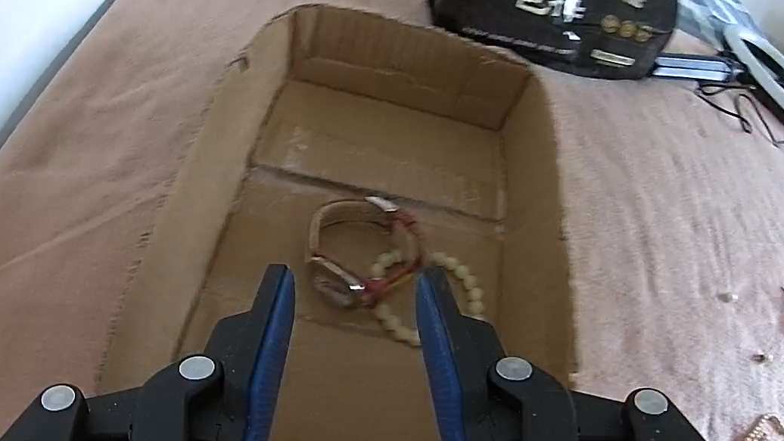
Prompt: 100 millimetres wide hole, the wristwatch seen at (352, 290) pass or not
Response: Yes

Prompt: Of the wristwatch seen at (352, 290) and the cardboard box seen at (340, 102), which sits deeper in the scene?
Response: The farther one is the cardboard box.

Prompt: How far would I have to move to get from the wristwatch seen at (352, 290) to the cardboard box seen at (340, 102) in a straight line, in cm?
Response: 13.3 centimetres

